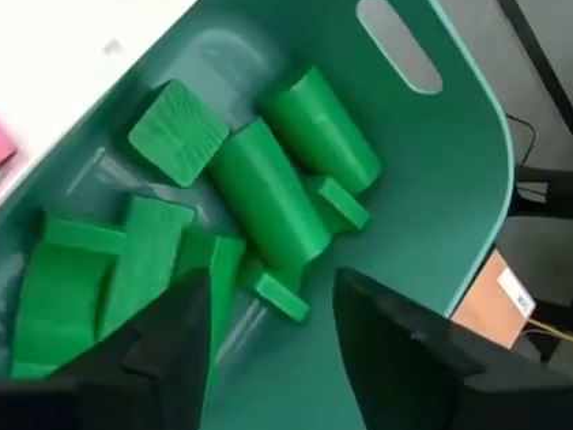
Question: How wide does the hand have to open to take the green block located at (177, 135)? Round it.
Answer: Around 3 cm

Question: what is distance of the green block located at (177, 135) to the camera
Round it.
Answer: Around 17 cm

